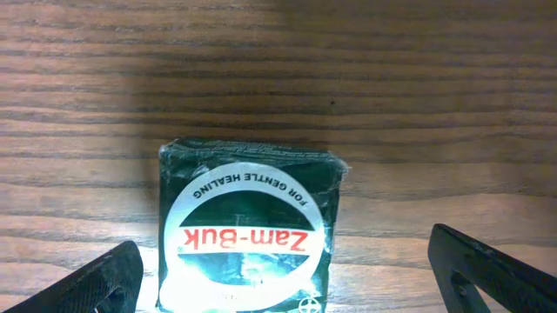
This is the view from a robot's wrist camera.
### Which way, and how far, should the hand shift sideways to be centered on the teal packet at pixel <250, 192>? (Unit: m)
left: 0.009 m

### From where this photo was taken, how far away is the teal packet at pixel <250, 192>?
[A] 0.173 m [B] 0.053 m [C] 0.096 m [D] 0.313 m
[C]

